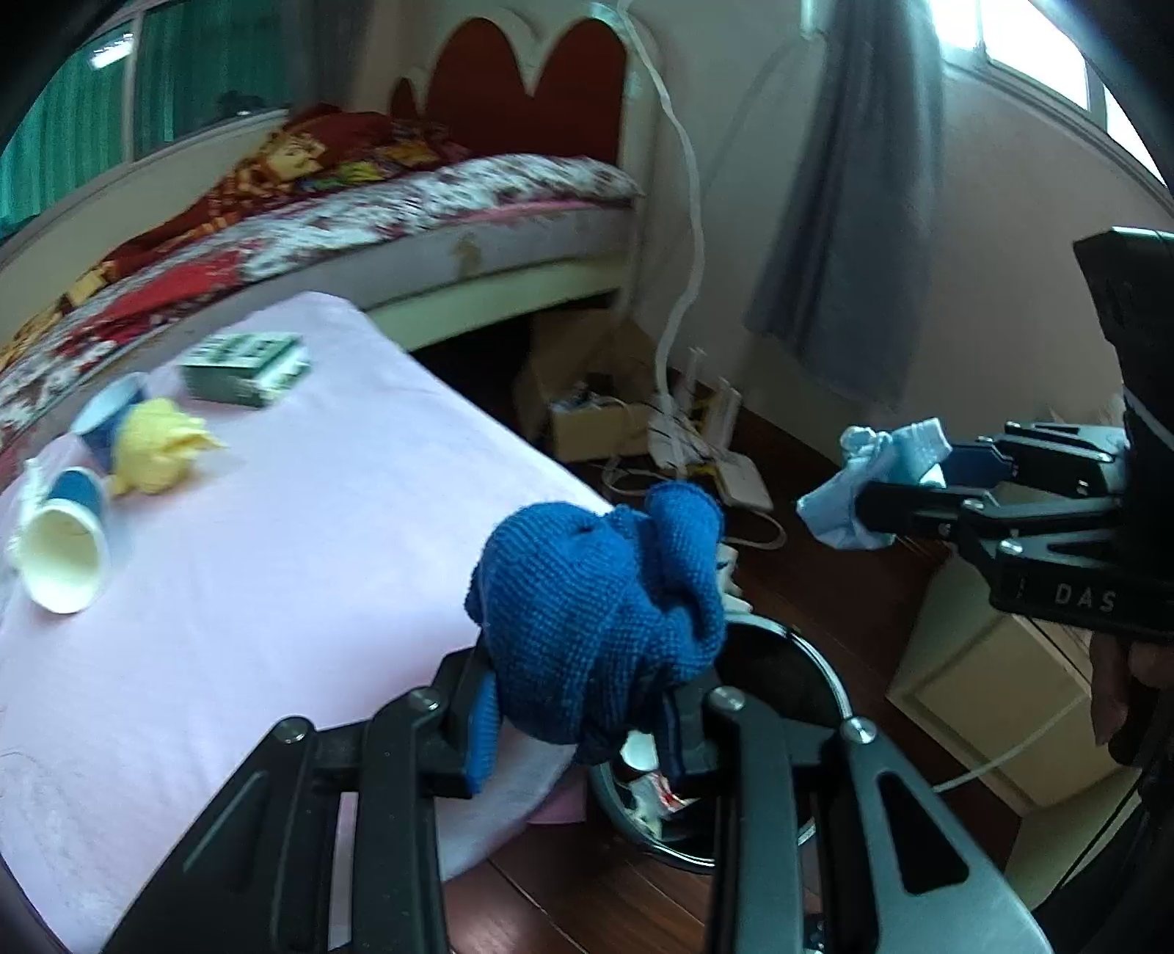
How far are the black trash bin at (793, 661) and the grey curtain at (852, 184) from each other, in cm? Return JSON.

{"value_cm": 62.9}

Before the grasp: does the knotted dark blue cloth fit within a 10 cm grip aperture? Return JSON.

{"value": true}

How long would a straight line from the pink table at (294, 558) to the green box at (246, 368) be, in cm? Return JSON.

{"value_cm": 16.9}

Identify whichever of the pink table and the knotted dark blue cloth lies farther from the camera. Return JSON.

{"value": "pink table"}

